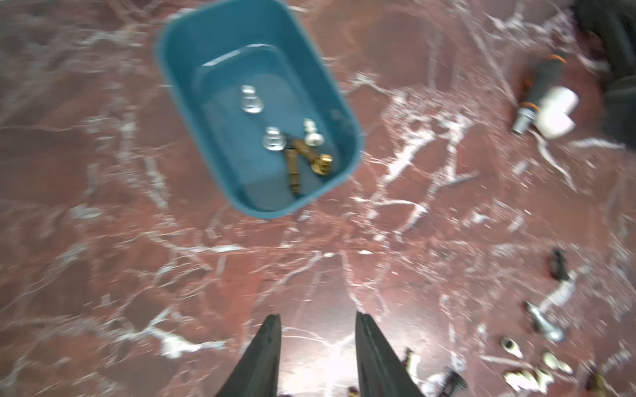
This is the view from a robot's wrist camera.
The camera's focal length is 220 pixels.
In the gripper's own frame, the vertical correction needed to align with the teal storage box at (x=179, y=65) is 10.1 centimeters up.
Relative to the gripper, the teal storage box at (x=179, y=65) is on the left.
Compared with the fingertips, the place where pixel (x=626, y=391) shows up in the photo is lower.
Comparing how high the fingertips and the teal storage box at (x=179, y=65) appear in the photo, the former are lower.
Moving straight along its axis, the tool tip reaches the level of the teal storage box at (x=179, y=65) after 24.8 centimeters.
